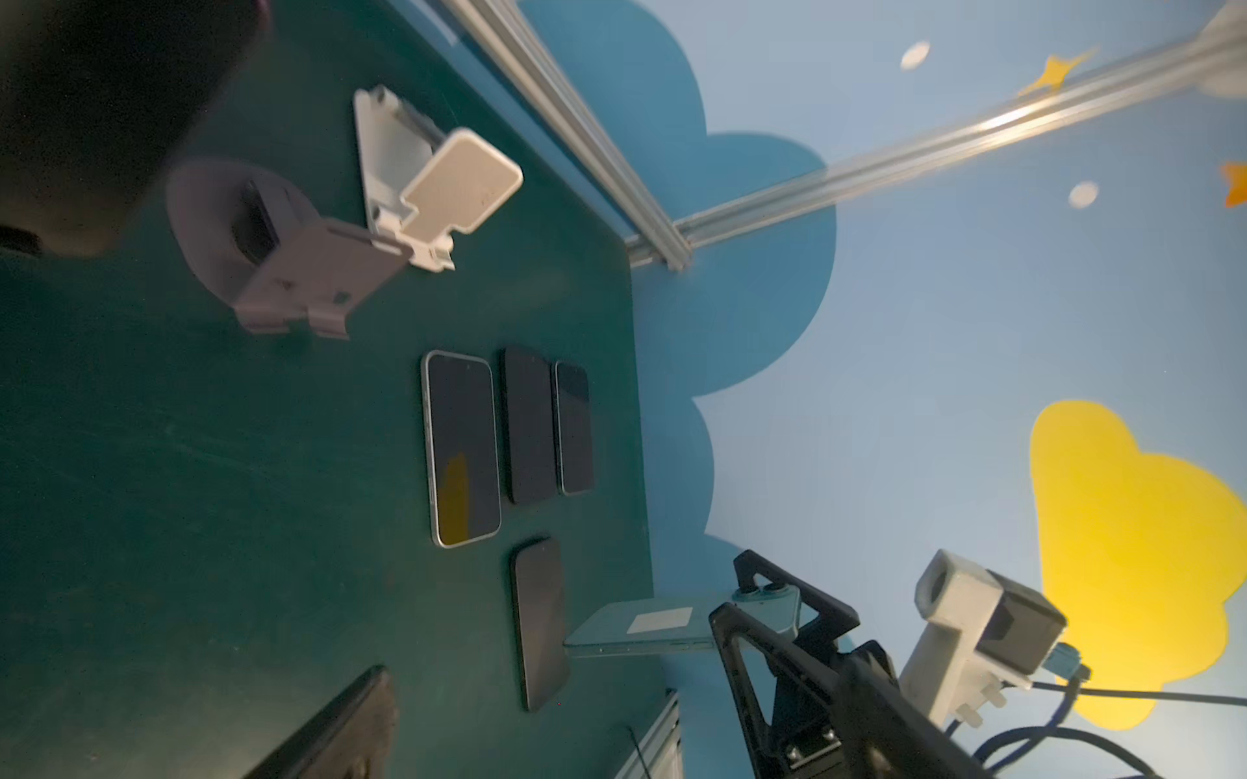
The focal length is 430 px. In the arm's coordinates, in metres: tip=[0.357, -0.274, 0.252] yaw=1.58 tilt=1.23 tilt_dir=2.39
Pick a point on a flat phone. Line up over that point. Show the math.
Flat phone: pixel (540, 620)
Spot straight below the gripper: (143, 632)
Gap right in the image ~ 0.291 m
Gap up in the image ~ -0.021 m, after correcting for the viewing angle (in raw pixels, the point is above the landing spot)
Image right, in the arm's axes = (cos(yaw), sin(yaw)) = (cos(1.58), sin(1.58)) = (-0.009, 1.000)
Image up, in the arm's axes = (-sin(yaw), cos(yaw)) = (-1.000, -0.009)
Move = gap right * image right + gap up * image up = 0.291 * (-0.009, 1.000) + (-0.021) * (-1.000, -0.009) = (0.018, 0.291) m
Goal = tip + move = (0.357, -0.274) + (0.018, 0.291) = (0.375, 0.017) m
Length of the move = sqrt(0.018**2 + 0.291**2) = 0.292 m
Lined up before moving (within 0.02 m)? 0.292 >= 0.02, so no
